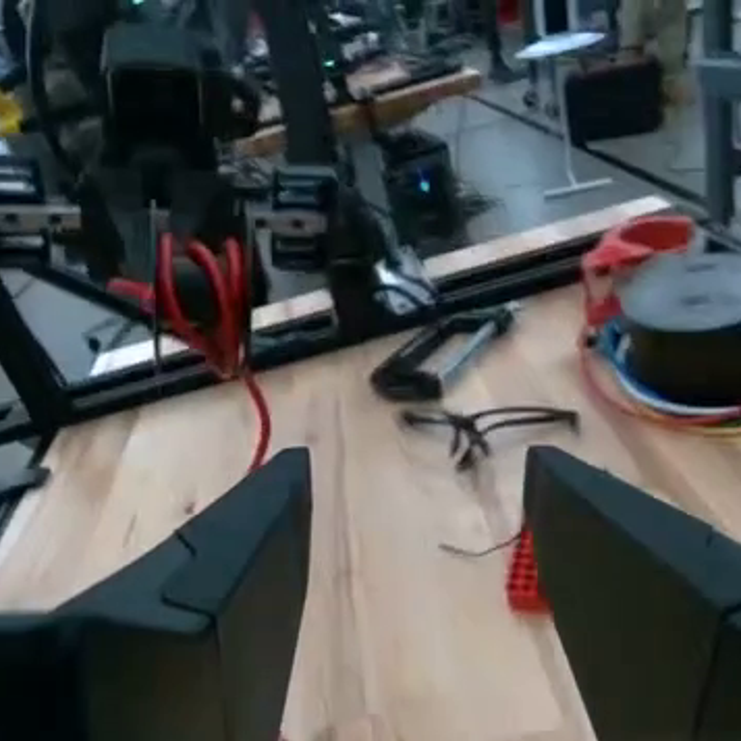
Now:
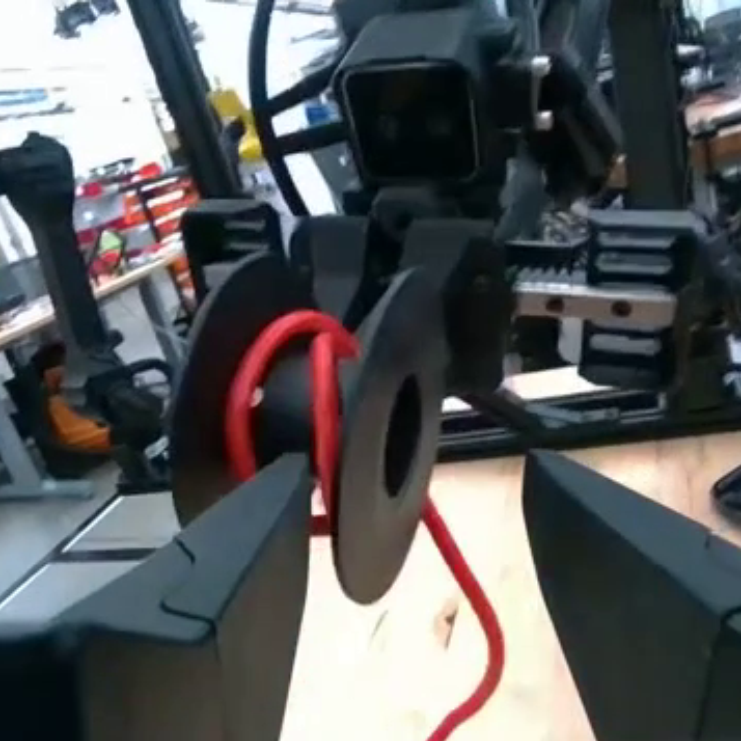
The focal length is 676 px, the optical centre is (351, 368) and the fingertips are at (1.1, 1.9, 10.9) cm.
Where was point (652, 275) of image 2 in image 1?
[310, 204]
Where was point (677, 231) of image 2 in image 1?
[322, 178]
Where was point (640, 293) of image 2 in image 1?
[304, 214]
